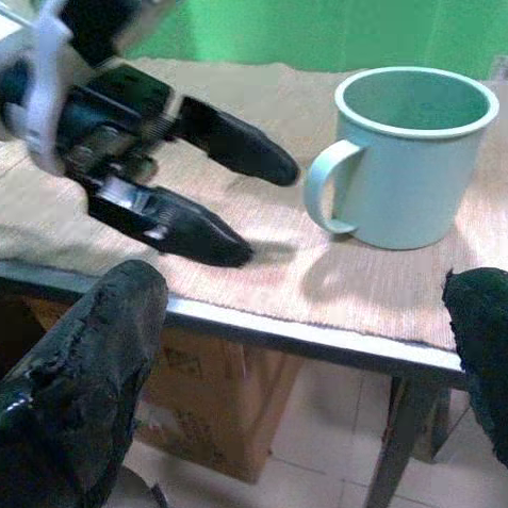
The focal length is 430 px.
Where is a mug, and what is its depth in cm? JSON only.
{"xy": [416, 153], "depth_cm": 21.3}
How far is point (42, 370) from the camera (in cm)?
6.2
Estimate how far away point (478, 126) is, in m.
0.210
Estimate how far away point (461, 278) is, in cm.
9.2
